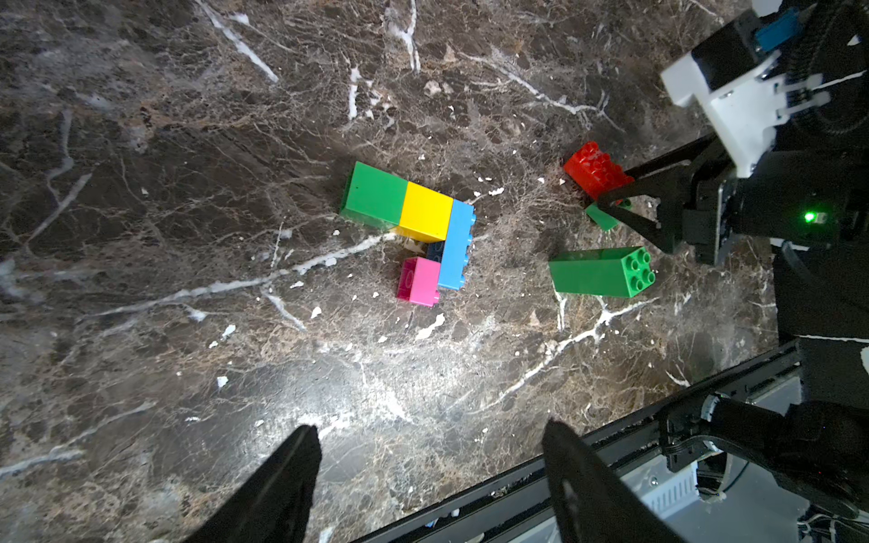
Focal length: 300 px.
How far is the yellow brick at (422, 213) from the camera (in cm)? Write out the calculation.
True size ≈ 3.6 cm
Edges: (403, 208), (449, 221)
Size in the image = √((449 - 403)² + (221 - 208)²) = 48 px
Distance from the camera = focal length · true size / size in the image = 300 · 3.6 / 48 = 22.5 cm
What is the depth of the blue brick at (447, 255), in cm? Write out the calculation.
True size ≈ 6.3 cm
Edges: (442, 287), (458, 200)
Size in the image = √((458 - 442)² + (287 - 200)²) = 88 px
Distance from the camera = focal length · true size / size in the image = 300 · 6.3 / 88 = 21.5 cm
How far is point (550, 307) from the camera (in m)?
0.312
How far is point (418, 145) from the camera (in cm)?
25.9
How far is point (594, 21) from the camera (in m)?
0.351
